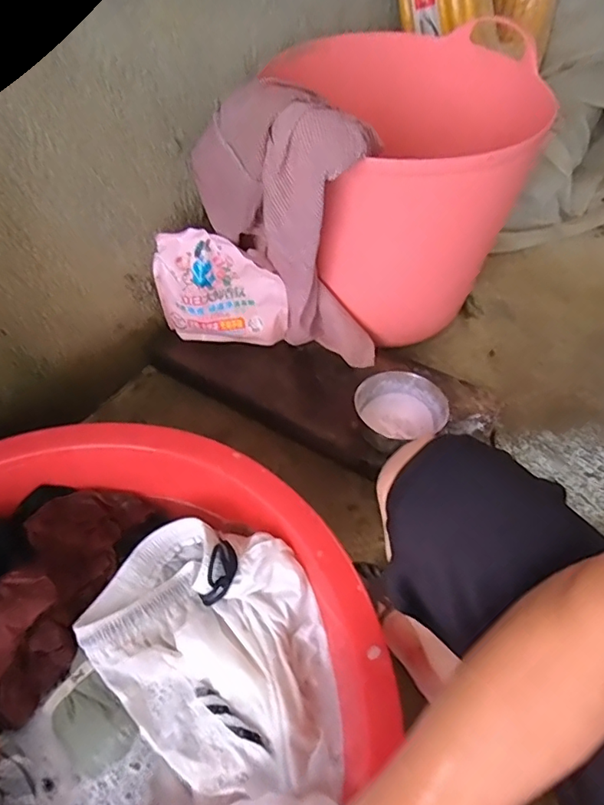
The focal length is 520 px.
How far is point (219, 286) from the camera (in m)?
0.84
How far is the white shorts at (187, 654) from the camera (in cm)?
57.5
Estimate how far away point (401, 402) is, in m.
0.80
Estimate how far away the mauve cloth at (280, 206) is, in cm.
78.8
